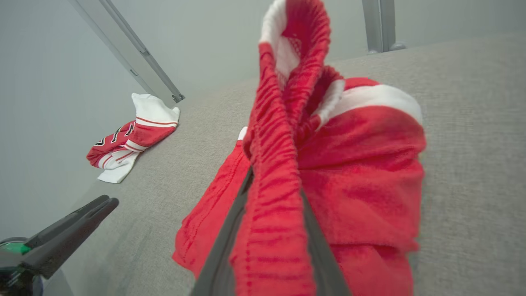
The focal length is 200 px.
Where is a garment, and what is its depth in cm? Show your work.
Pixel: (114, 153)
Edges: (102, 180), (161, 101)
Size in pixels = sqrt((161 - 102)^2 + (180 - 101)^2) = 99 px
Physical size ≈ 21.3 cm
Distance = focal length * physical size / size in pixels = 200 * 21.3 / 99 = 43.0 cm
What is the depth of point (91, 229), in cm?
19.1
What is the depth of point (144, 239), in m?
0.240
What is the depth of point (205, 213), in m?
0.204
